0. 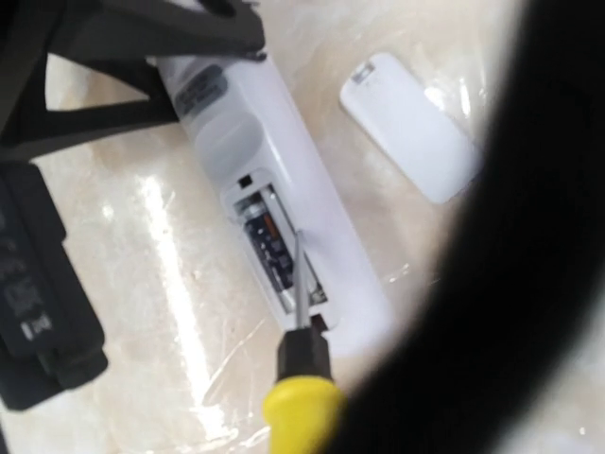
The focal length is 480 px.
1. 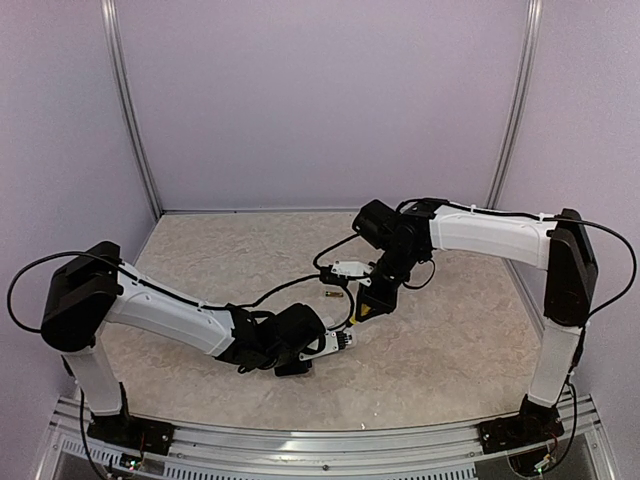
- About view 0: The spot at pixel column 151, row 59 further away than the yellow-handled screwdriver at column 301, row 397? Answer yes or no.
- Yes
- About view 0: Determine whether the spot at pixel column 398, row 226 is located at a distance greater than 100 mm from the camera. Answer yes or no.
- Yes
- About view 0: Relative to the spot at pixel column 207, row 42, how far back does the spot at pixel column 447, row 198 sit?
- 49 mm
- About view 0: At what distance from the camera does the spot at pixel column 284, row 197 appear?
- 161 mm
